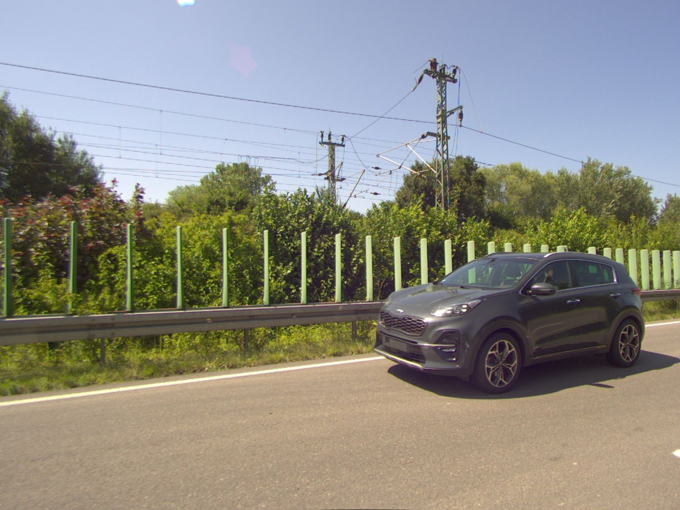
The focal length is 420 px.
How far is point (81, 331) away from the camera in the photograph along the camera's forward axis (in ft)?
18.5

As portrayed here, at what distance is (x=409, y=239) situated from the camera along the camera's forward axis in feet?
41.5

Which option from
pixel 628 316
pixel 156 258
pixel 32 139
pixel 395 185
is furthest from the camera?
pixel 395 185

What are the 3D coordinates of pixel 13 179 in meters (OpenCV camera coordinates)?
(-23.72, -5.25, 32.30)

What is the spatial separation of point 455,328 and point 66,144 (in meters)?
39.5

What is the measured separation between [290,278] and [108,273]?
373 centimetres

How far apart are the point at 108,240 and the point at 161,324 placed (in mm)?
4890

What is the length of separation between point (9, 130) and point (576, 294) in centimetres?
3832

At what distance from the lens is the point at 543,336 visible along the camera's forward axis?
5085mm

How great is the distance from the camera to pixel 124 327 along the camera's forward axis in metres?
5.86

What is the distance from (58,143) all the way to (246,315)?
36.2m

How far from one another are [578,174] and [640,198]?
11.6 m

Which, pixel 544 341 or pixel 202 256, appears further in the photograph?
pixel 202 256

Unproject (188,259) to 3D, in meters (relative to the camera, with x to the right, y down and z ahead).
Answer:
(-3.26, 0.08, 9.31)

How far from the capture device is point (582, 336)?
545 cm

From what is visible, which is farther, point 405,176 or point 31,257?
point 405,176

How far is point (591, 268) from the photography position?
6.14 meters

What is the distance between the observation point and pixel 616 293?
5.82 m

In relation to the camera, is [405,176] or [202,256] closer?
[202,256]

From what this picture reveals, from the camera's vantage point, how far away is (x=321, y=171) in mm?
33214

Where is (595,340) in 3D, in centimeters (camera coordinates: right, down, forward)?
(361, 115, 567)

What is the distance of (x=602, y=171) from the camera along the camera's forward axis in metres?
66.5

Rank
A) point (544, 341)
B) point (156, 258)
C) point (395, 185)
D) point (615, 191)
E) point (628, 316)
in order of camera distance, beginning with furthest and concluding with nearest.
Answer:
point (615, 191)
point (395, 185)
point (156, 258)
point (628, 316)
point (544, 341)
